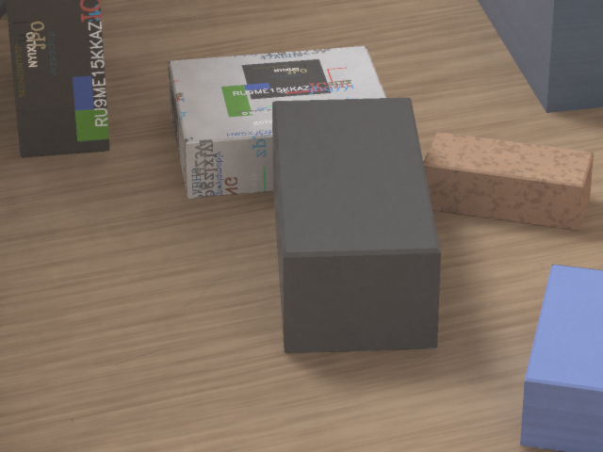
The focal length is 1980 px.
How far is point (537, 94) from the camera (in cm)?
86.9
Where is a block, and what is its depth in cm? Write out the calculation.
Position in the image: (353, 227)
Opposite edges: (276, 227), (434, 222)
Span in pixels = √((434 − 276)² + (227 − 222)²) = 158 px
Physical span ≈ 5.7 cm
Distance = focal length × physical span / span in pixels = 1980 × 5.7 / 158 = 71.4 cm
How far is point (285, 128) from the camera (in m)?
0.761
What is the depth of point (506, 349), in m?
0.712
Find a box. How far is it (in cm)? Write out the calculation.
Position in the image: (509, 180)
Opposite edges: (501, 219), (511, 141)
Span in pixels = √((511 − 501)² + (219 − 141)²) = 79 px
Physical span ≈ 3.3 cm
Distance = focal length × physical span / span in pixels = 1980 × 3.3 / 79 = 82.7 cm
